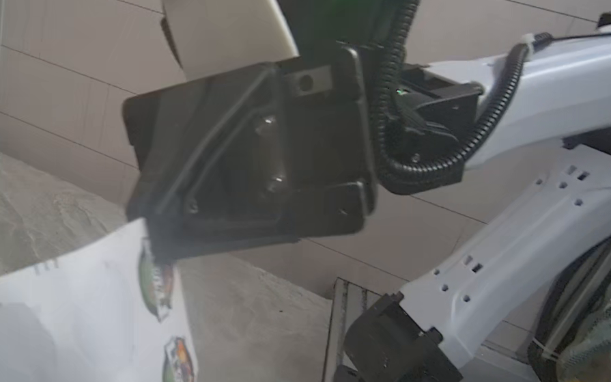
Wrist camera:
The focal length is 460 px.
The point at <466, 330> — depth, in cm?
Approximately 40.9 centimeters
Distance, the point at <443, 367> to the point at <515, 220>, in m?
Approximately 0.124 meters
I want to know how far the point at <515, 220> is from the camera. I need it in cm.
Approximately 42.1 centimeters
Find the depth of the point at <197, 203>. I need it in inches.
Approximately 5.6 inches
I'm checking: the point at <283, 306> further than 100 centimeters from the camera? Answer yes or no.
No
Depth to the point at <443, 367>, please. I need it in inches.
Approximately 16.0 inches
